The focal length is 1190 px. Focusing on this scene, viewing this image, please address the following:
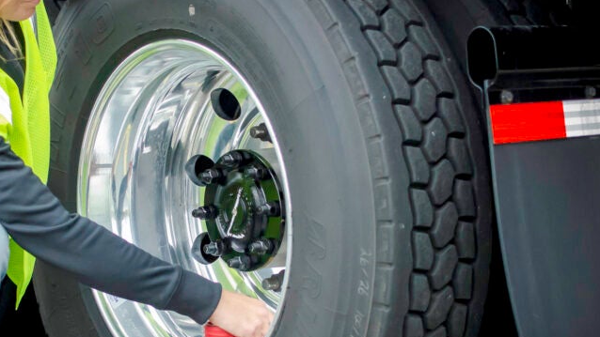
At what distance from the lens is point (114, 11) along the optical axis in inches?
98.0

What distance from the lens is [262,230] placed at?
2.53 metres

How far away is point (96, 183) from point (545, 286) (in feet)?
3.67

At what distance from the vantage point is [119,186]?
2.73 metres

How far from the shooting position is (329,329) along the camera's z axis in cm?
206

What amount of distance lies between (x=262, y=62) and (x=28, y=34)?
55 centimetres

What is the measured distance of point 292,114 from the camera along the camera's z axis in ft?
6.94

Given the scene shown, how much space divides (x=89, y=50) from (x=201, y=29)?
14.4 inches

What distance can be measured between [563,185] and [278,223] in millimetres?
722

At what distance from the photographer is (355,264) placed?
2025 mm

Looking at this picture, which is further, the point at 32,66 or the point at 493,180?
the point at 32,66

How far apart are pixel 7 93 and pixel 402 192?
85 cm

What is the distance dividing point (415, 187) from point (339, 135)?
0.15 metres

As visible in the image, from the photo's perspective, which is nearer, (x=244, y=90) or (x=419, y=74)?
(x=419, y=74)

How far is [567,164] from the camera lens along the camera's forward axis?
2001 mm

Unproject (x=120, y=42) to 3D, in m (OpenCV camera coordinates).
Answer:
(-0.38, -0.26, 2.48)

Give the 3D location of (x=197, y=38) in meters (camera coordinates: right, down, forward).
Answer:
(-0.20, -0.25, 2.34)

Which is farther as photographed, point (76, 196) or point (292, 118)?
point (76, 196)

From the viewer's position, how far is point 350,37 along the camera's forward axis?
2.05 metres

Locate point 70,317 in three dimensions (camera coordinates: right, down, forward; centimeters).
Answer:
(-51, 33, 263)

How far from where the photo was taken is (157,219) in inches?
110
